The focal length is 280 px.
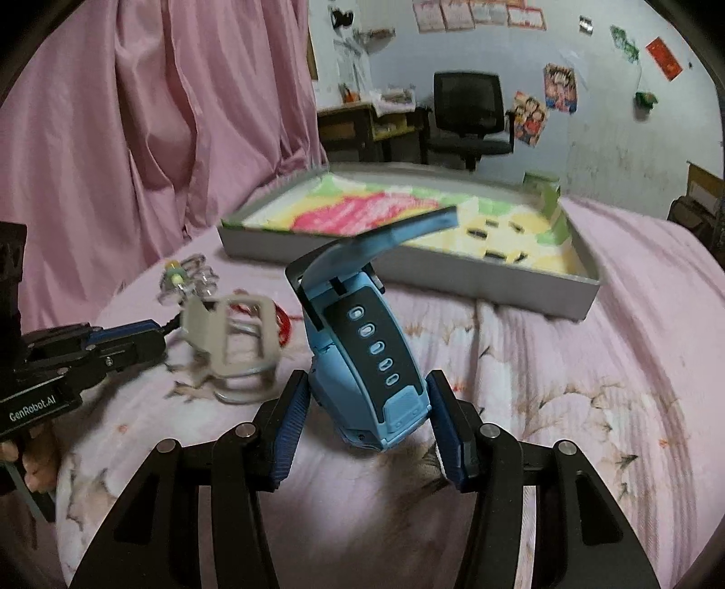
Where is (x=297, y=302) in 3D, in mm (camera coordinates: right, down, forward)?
(-47, -2, 193)

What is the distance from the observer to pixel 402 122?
48.96 inches

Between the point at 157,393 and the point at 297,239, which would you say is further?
the point at 297,239

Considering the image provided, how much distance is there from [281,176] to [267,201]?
2.175ft

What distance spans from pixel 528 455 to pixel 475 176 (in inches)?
14.98

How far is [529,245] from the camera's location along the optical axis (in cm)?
24.2

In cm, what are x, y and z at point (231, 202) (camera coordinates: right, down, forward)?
(-38.9, -30.3, 71.1)

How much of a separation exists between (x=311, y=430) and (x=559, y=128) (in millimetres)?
2236

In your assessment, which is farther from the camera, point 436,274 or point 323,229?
point 323,229

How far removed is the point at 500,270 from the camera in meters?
0.165

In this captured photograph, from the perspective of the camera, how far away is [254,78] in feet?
2.023

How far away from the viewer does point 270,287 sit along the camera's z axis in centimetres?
21.2

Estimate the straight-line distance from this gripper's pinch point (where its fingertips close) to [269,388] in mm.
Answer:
52

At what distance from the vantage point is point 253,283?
0.715 feet

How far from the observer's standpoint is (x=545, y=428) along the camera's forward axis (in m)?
0.103

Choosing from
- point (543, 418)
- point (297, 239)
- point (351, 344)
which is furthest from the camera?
point (297, 239)

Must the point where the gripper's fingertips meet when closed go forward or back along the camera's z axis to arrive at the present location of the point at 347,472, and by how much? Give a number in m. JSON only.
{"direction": "back", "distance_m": 0.023}

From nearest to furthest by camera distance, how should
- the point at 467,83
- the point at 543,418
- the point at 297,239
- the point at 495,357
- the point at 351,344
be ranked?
the point at 351,344 < the point at 543,418 < the point at 495,357 < the point at 297,239 < the point at 467,83

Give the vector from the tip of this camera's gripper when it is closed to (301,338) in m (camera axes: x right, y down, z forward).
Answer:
(-0.039, -0.016, 0.036)

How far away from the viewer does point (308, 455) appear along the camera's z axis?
0.110 metres

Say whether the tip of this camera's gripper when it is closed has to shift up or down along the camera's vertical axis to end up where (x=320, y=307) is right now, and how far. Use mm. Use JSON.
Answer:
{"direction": "up", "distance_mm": 36}

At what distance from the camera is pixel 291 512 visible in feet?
0.287

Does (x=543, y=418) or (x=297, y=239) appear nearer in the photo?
(x=543, y=418)

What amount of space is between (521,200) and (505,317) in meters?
0.256

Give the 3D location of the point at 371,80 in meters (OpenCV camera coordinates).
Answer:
(0.051, -1.652, 1.549)

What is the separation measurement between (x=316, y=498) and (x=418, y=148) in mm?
2163
